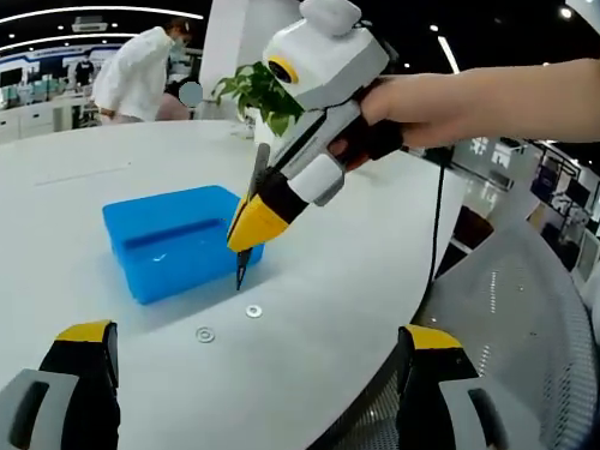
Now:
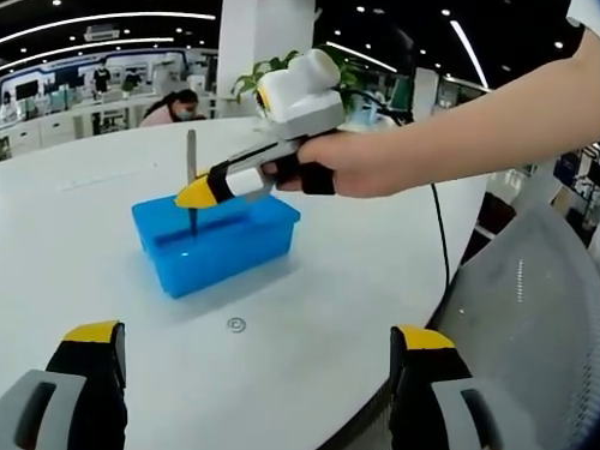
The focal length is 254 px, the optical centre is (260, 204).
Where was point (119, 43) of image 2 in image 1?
[105, 36]
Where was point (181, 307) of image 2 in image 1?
[149, 315]
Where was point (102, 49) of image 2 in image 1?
[88, 41]
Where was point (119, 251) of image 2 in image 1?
[88, 252]
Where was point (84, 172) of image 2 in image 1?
[59, 167]
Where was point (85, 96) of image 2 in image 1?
[67, 88]
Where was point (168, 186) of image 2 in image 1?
[142, 187]
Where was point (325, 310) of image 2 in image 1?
[297, 322]
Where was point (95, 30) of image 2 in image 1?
[83, 21]
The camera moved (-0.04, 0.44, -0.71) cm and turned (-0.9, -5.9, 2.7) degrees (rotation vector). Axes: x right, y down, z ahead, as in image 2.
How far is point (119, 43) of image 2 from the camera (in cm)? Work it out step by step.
Match in image 1: (105, 36)
Lens distortion: too large to triangulate
Depth ≈ 372.4 cm
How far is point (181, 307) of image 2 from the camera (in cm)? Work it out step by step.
Match in image 1: (149, 315)
Lens distortion: too large to triangulate
Depth ≈ 22.1 cm
